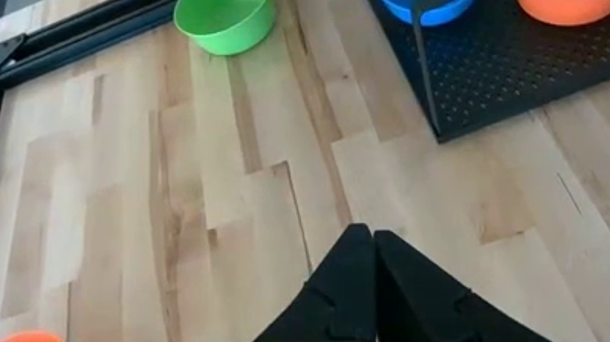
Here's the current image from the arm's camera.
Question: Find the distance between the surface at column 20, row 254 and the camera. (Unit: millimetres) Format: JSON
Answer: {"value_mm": 523}

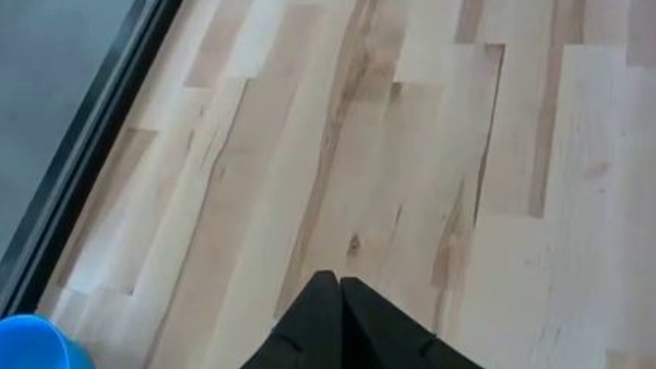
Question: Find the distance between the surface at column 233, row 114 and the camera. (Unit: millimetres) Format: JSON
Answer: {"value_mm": 470}

